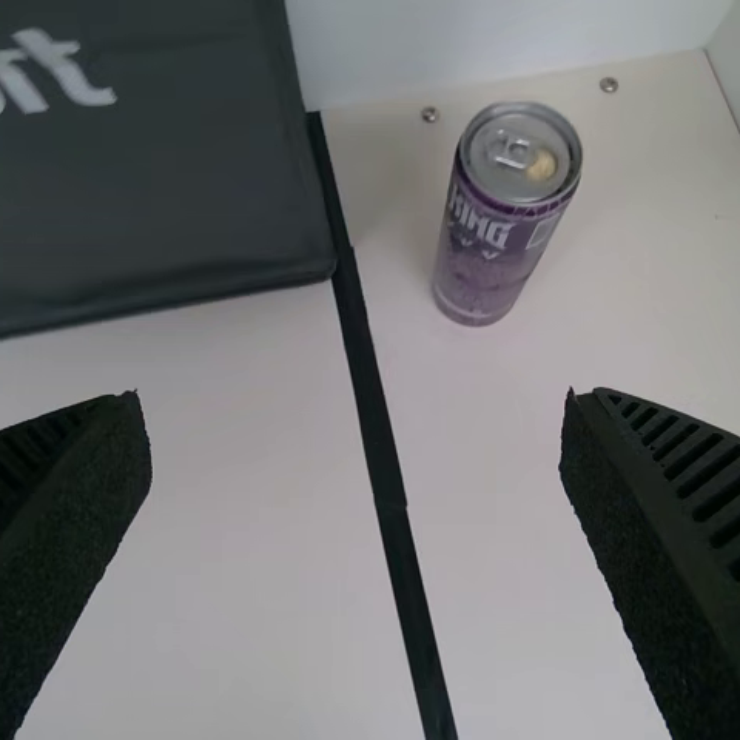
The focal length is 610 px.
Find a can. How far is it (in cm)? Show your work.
Position in the image: (518, 153)
Edge pixels: (447, 204), (556, 223)
Apparent size = √((556 - 447)² + (223 - 204)²) = 111 px
Physical size ≈ 5.2 cm
Distance from the camera = focal length · physical size / apparent size = 610 · 5.2 / 111 = 28.6 cm
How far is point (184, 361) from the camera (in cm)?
39.3
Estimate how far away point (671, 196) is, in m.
0.432
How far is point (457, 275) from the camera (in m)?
0.341
